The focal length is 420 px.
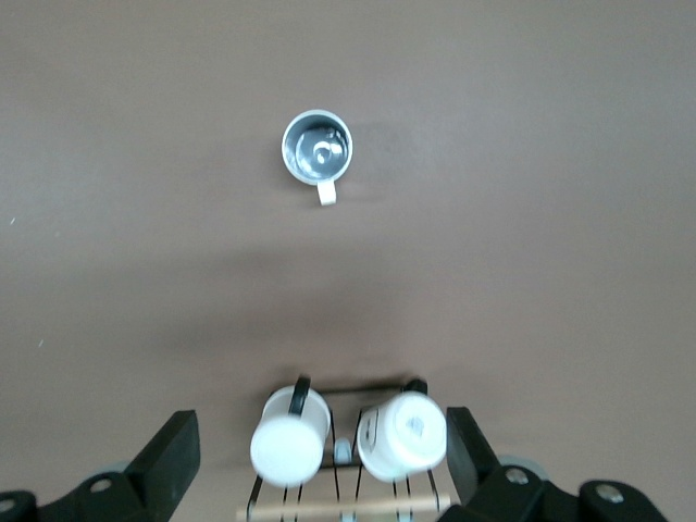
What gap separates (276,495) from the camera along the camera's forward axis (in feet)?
1.941

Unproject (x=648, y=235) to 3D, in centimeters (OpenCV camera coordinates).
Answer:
(42.4, -3.9, 59.4)

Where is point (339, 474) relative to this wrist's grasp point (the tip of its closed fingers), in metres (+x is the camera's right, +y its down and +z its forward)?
(-0.005, 0.255, 0.458)

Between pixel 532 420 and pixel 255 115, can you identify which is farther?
pixel 532 420

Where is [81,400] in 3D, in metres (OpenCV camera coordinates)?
(-0.413, 0.211, 0.638)

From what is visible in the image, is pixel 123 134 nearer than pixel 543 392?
Yes

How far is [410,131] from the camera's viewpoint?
56.9 cm

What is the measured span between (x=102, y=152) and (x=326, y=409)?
469mm

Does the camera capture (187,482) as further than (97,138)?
No

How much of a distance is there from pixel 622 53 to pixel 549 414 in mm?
521

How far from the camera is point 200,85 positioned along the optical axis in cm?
55.8

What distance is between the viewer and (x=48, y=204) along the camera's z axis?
586 millimetres

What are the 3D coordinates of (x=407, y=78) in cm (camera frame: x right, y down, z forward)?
(7.5, -24.4, 55.6)

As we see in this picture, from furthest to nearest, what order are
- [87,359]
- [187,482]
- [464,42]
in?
[87,359], [464,42], [187,482]

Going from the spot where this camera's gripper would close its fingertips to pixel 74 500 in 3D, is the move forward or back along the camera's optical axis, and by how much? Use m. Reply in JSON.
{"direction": "back", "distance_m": 0.065}

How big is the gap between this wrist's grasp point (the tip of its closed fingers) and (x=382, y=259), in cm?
44.4

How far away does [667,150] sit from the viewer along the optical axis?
57.3 centimetres

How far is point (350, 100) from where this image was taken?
56.2 cm

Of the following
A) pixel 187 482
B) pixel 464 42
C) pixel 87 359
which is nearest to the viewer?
pixel 187 482

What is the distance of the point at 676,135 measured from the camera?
56.9 cm

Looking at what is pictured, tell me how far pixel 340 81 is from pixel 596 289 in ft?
1.534

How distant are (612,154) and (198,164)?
57.0 centimetres

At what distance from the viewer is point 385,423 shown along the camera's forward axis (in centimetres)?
50.2

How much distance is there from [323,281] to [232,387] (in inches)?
8.53

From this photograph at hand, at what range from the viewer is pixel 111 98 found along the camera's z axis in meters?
0.560

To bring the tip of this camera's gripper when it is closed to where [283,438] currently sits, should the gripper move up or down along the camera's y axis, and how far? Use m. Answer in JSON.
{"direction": "down", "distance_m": 0.148}

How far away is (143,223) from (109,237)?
5.4 cm
